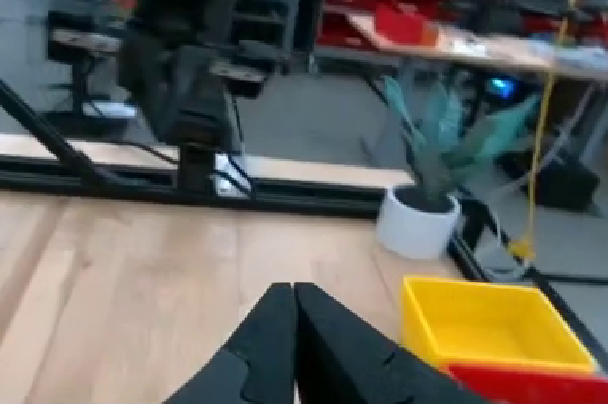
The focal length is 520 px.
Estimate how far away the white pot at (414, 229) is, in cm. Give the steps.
Real span ≈ 9.6 cm
Edges: (379, 213), (451, 234)
Span in pixels = √((451 - 379)² + (234 - 213)²) = 75 px
Distance from the camera = focal length × real span / span in pixels = 520 × 9.6 / 75 = 66.6 cm
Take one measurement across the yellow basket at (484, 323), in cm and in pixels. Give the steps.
Real span ≈ 15.4 cm
Edges: (403, 322), (569, 328)
Span in pixels = √((569 - 403)² + (328 - 322)²) = 166 px
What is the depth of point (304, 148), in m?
3.048
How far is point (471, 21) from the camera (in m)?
2.675
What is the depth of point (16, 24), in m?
4.387
